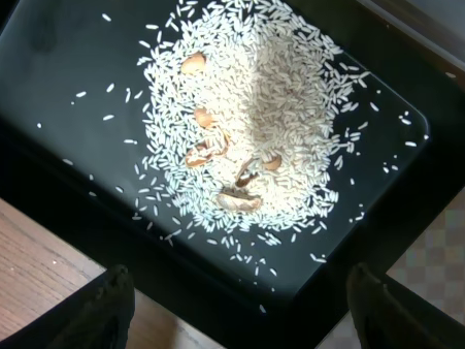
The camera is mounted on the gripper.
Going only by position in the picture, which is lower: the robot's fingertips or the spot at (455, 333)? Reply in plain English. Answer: In the picture, the spot at (455, 333) appears lower than the robot's fingertips.
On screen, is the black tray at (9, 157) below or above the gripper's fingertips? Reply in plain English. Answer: In the shot, the black tray at (9, 157) is above the gripper's fingertips.
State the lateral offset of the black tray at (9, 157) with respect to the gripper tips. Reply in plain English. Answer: That's 14.0 centimeters left.
